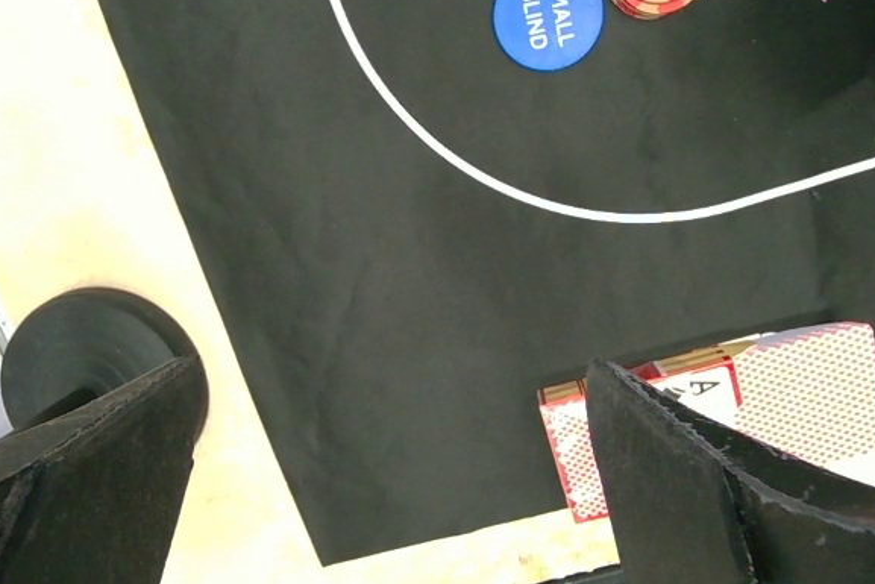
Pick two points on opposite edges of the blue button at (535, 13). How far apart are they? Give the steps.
Physical span ≈ 4.9 cm
Endpoints: (493, 13), (604, 13)
Span in the image = 604 - 493 = 111 px
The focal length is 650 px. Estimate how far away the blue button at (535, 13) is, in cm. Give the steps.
Distance = focal length * physical span / span in the image = 650 * 4.9 / 111 = 28.7 cm
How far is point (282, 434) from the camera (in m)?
0.347
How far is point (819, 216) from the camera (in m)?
0.298
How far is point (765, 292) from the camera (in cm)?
30.8
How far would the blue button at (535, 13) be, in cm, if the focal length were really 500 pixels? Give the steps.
Distance = focal length * physical span / span in the image = 500 * 4.9 / 111 = 22.1 cm
